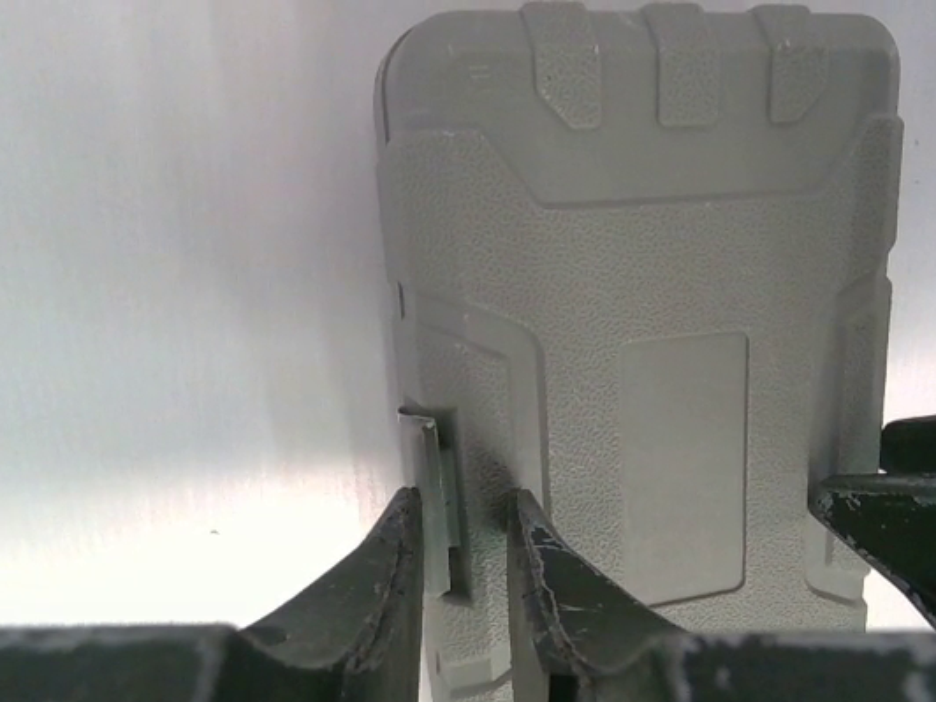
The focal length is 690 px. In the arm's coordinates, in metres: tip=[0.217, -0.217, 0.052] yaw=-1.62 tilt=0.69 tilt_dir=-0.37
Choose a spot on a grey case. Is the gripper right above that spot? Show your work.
Grey case: pixel (641, 203)
Where the gripper would land: (466, 509)
Error right in the picture ≈ 0.036 m
Error up in the picture ≈ 0.064 m
Picture right, in the arm's axes = (cos(yaw), sin(yaw)) = (cos(-1.62), sin(-1.62)) = (-0.049, -0.999)
Picture up, in the arm's axes = (-sin(yaw), cos(yaw)) = (0.999, -0.049)
Move = error right × picture right + error up × picture up = 0.036 × (-0.049, -0.999) + 0.064 × (0.999, -0.049) = (0.062, -0.039) m
Goal = tip + move = (0.217, -0.217) + (0.062, -0.039) = (0.279, -0.256) m
Distance to move = √(0.062² + (-0.039)²) = 0.073 m
Lined up (within 0.02 m)? 0.073 ≥ 0.02, so no
